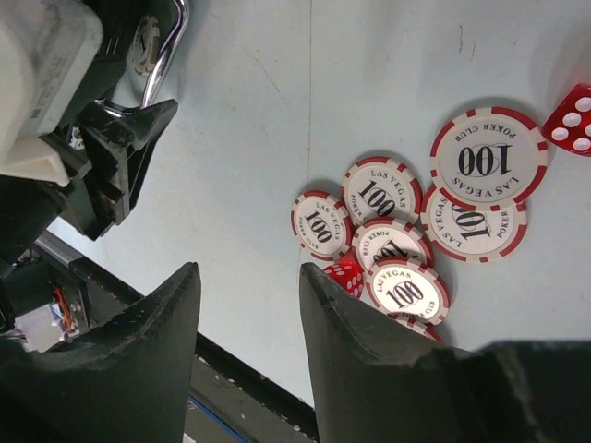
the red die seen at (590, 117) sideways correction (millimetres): right by 102
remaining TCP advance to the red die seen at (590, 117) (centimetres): 1.8
